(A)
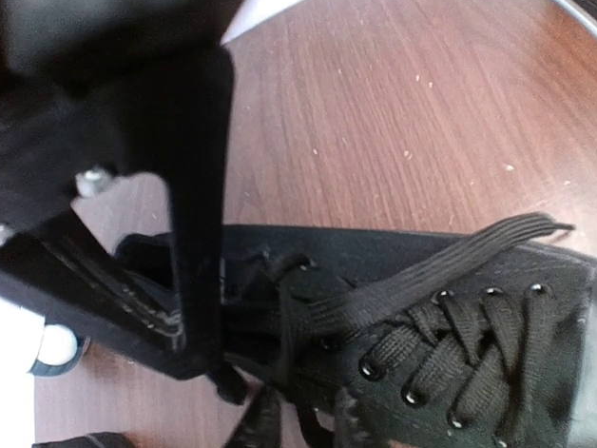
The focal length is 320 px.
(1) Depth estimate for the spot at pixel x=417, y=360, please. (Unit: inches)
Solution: Somewhere near 3 inches.
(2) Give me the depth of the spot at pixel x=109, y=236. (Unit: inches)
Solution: Roughly 12 inches.
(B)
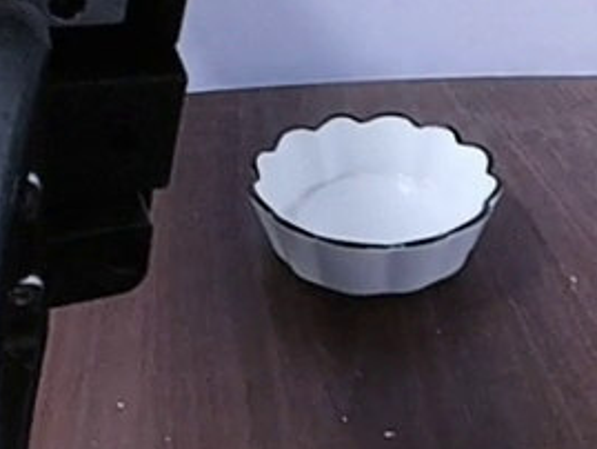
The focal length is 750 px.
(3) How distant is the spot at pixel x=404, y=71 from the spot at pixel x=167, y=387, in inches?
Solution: I'd say 17 inches.
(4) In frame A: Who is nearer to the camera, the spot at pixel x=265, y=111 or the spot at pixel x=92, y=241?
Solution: Looks like the spot at pixel x=92, y=241.
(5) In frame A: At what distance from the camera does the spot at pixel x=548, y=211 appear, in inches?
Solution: I'd say 5 inches.
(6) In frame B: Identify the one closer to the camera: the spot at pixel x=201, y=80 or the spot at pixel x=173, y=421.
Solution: The closer one is the spot at pixel x=173, y=421.
